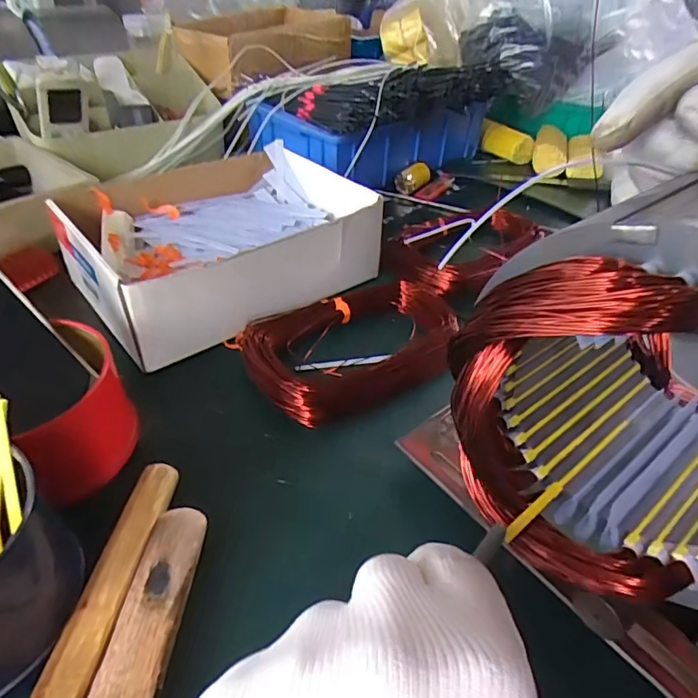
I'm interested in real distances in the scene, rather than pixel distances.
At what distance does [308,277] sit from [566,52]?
0.64 meters

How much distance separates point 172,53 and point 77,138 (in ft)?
0.67

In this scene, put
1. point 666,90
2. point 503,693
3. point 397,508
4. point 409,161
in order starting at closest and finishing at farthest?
point 503,693 → point 666,90 → point 397,508 → point 409,161

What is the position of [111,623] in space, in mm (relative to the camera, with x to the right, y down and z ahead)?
(-110, 127, 235)

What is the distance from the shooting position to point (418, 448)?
0.30m

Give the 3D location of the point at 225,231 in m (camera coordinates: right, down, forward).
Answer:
(-0.115, -0.109, 0.472)

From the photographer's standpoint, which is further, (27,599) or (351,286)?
(351,286)

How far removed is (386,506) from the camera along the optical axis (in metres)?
0.32

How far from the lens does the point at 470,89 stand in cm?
64.1

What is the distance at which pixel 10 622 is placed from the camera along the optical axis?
0.704 feet

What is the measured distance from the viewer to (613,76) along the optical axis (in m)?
0.81

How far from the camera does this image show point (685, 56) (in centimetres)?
20.4

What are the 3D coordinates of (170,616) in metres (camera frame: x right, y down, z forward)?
(-0.083, 0.125, 0.237)

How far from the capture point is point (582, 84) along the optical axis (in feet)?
2.58

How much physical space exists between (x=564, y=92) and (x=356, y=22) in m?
0.50

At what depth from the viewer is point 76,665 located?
22.1 cm

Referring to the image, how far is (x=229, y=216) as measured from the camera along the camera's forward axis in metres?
0.50

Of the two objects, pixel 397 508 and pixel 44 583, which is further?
pixel 397 508

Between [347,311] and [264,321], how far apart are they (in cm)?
7.4

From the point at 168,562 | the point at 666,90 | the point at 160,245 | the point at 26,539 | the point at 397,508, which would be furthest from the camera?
the point at 160,245

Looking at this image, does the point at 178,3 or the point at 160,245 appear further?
the point at 178,3

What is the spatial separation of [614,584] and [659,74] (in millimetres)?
205

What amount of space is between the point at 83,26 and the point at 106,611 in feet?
2.67
